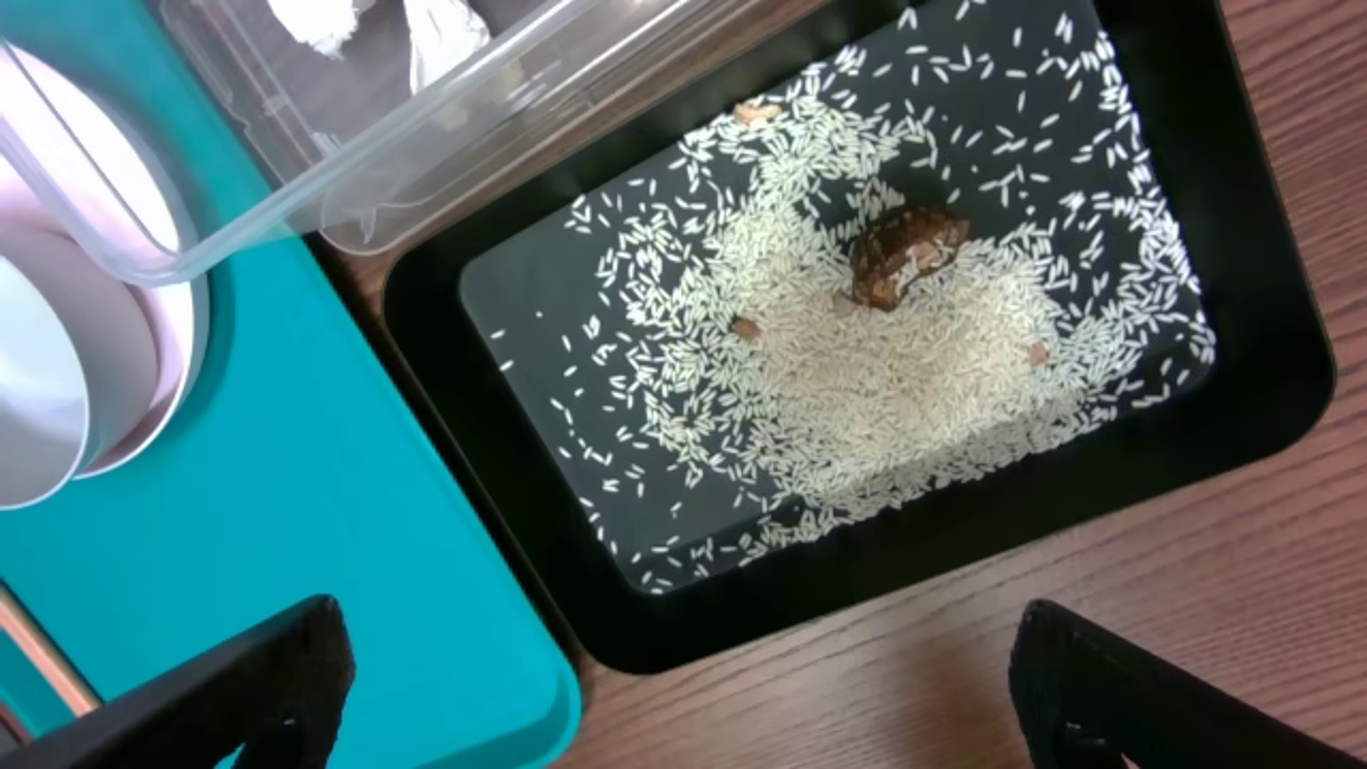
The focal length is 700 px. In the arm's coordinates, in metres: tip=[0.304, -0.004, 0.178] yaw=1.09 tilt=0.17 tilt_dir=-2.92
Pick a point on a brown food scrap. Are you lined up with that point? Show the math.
Brown food scrap: pixel (919, 233)
Spot straight below the gripper: (734, 334)
Gap right in the image ≈ 0.061 m
Gap up in the image ≈ 0.042 m
Image right, in the arm's axes = (cos(yaw), sin(yaw)) = (cos(1.09), sin(1.09)) = (0.462, 0.887)
Image up, in the arm's axes = (-sin(yaw), cos(yaw)) = (-0.887, 0.462)
Move = gap right × image right + gap up × image up = 0.061 × (0.462, 0.887) + 0.042 × (-0.887, 0.462) = (-0.009, 0.074) m
New position = tip + move = (0.304, -0.004) + (-0.009, 0.074) = (0.295, 0.070) m
Length of the move = √((-0.009)² + 0.074²) = 0.075 m
Lined up (within 0.02 m)? 0.075 ≥ 0.02, so no
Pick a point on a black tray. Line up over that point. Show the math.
Black tray: pixel (1254, 404)
Spot straight below the gripper: (734, 334)
Gap right in the image ≈ 0.180 m
Gap up in the image ≈ -0.013 m
Image right, in the arm's axes = (cos(yaw), sin(yaw)) = (cos(1.09), sin(1.09)) = (0.462, 0.887)
Image up, in the arm's axes = (-sin(yaw), cos(yaw)) = (-0.887, 0.462)
Move = gap right × image right + gap up × image up = 0.180 × (0.462, 0.887) + (-0.013) × (-0.887, 0.462) = (0.095, 0.154) m
New position = tip + move = (0.304, -0.004) + (0.095, 0.154) = (0.399, 0.150) m
Length of the move = √(0.095² + 0.154²) = 0.181 m
Lined up already (within 0.02 m)? 0.181 ≥ 0.02, so no
